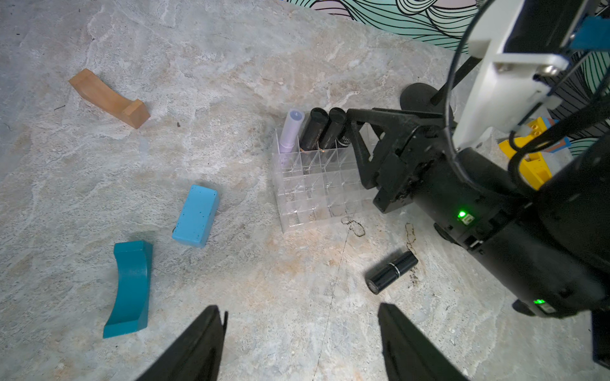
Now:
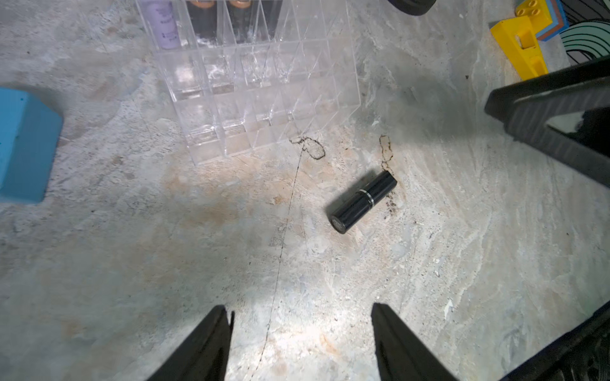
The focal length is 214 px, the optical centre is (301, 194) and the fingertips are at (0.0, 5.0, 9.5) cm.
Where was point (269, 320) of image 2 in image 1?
[321, 351]
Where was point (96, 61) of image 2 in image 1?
[238, 168]
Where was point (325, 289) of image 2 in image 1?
[361, 335]
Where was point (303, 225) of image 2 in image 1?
[348, 284]
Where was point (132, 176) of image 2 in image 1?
[248, 236]
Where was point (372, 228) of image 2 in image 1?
[398, 294]
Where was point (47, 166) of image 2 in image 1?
[210, 227]
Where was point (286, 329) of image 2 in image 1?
[331, 360]
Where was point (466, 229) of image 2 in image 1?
[480, 307]
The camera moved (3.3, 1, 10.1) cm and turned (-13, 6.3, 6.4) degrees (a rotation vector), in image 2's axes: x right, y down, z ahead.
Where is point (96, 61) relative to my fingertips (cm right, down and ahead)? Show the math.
Same point in image 1: (238, 168)
Lens distortion: small
Corrected for the turn = (238, 168) rotated by (13, -6.3, -6.4) degrees = (202, 124)
Shift in x = 202 - 96 = 106 px
Pixels from centre = 202 - 301 = -99 px
Depth = (focal length * move right - pixels from centre * move ahead) / shift = (214 * 3.3 - (-99) * 10.1) / 106 = (706.2 - (-999.9)) / 106 = 1706.1 / 106 = 16.1 cm
Right of the camera ~ -15.4 cm
Down from the camera ~ -9.4 cm
Offset = (right, down, depth) - fingertips = (-15.4, -9.4, 16.1) - (0.0, 5.0, 9.5) = (-15.4, -14.4, 6.6) cm
Between the fingers? no
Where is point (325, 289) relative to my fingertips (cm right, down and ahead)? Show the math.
Same point in image 1: (361, 335)
Lens distortion: small, but non-square pixels can throw off triangulation
Depth by eye ~ 18.8 cm
Right of the camera ~ 2.1 cm
Down from the camera ~ 7.8 cm
Offset = (right, down, depth) - fingertips = (2.1, 7.8, 18.8) - (0.0, 5.0, 9.5) = (2.1, 2.8, 9.3) cm
Between the fingers? no
